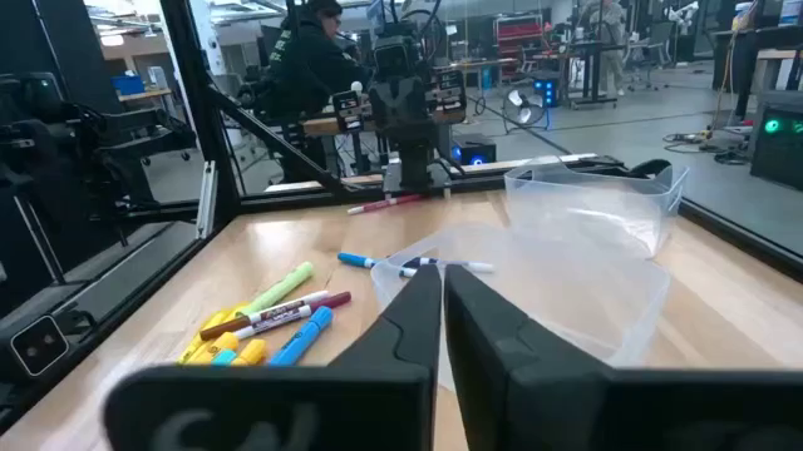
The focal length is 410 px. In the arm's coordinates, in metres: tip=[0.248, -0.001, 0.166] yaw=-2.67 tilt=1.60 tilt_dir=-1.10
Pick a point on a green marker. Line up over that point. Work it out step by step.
Green marker: pixel (294, 279)
Spot straight below the gripper: below the picture
Gap right in the picture ≈ -0.156 m
Gap up in the picture ≈ 0.346 m
Picture right, in the arm's axes = (cos(yaw), sin(yaw)) = (cos(-2.67), sin(-2.67)) = (-0.891, -0.454)
Picture up, in the arm's axes = (-sin(yaw), cos(yaw)) = (0.454, -0.891)
Move = gap right × picture right + gap up × picture up = -0.156 × (-0.891, -0.454) + 0.346 × (0.454, -0.891) = (0.296, -0.237) m
New position = tip + move = (0.248, -0.001) + (0.296, -0.237) = (0.544, -0.238) m
Length of the move = √(0.296² + (-0.237)²) = 0.379 m
Lined up already (within 0.02 m)? 0.379 ≥ 0.02, so no
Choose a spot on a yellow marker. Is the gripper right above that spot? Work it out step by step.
Yellow marker: pixel (255, 351)
Spot straight below the gripper: below the picture
Gap right in the picture ≈ -0.158 m
Gap up in the picture ≈ 0.208 m
Picture right, in the arm's axes = (cos(yaw), sin(yaw)) = (cos(-2.67), sin(-2.67)) = (-0.891, -0.454)
Picture up, in the arm's axes = (-sin(yaw), cos(yaw)) = (0.454, -0.891)
Move = gap right × picture right + gap up × picture up = -0.158 × (-0.891, -0.454) + 0.208 × (0.454, -0.891) = (0.235, -0.114) m
New position = tip + move = (0.248, -0.001) + (0.235, -0.114) = (0.483, -0.115) m
Length of the move = √(0.235² + (-0.114)²) = 0.261 m
Lined up (within 0.02 m)? 0.261 ≥ 0.02, so no
